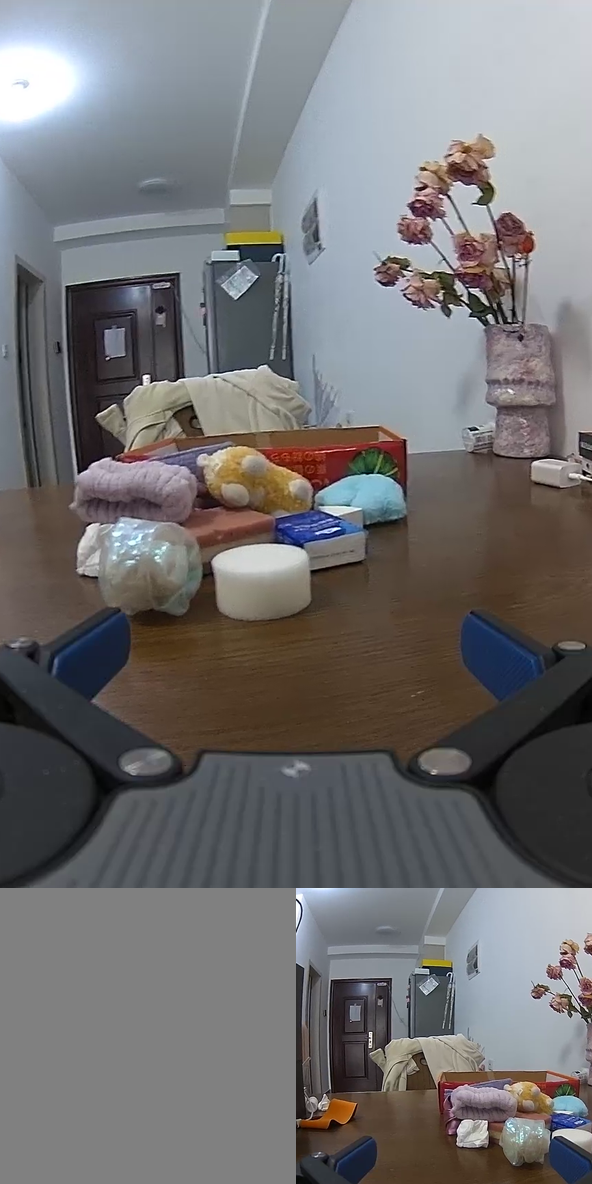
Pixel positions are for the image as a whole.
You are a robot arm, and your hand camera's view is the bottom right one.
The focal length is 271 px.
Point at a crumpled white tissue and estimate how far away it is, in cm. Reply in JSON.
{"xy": [473, 1133], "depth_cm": 38.9}
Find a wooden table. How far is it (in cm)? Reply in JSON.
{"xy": [400, 1120], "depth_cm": 52.9}
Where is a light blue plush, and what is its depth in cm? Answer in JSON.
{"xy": [570, 1106], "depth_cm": 52.1}
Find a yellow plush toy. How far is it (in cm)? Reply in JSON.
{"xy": [528, 1097], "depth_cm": 45.6}
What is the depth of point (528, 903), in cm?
148.4
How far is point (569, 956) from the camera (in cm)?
83.7
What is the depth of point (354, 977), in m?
4.51
